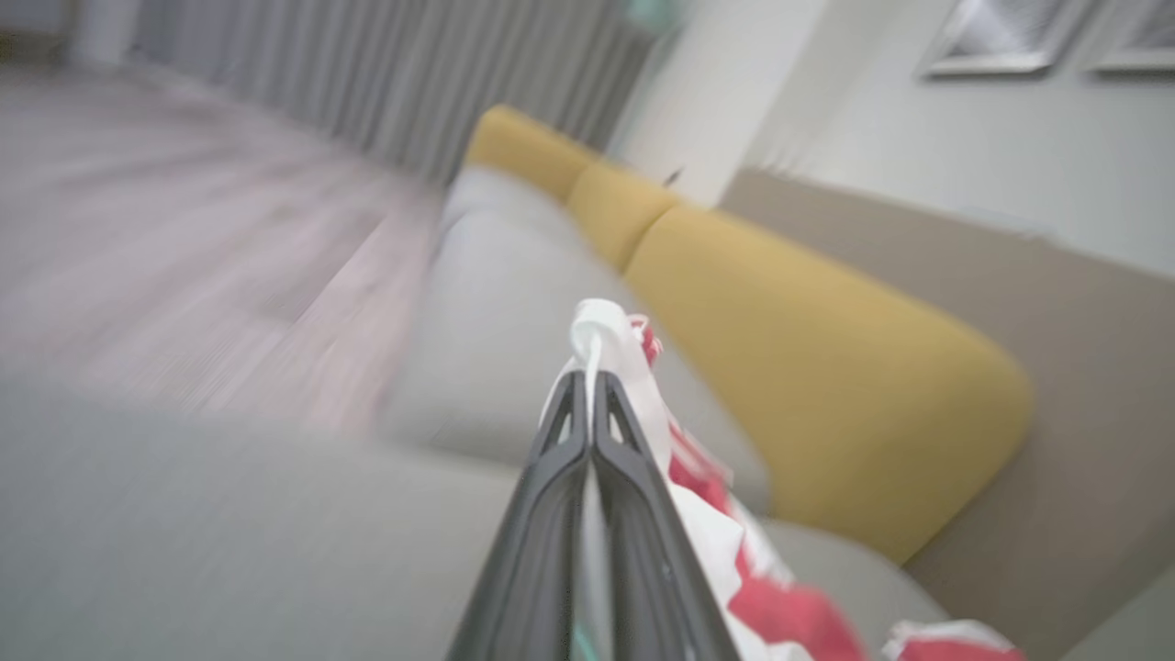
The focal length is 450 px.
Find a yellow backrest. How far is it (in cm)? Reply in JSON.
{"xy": [875, 396], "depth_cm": 67.0}
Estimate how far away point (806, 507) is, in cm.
71.0
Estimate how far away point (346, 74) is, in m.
2.906
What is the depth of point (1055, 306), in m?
0.749
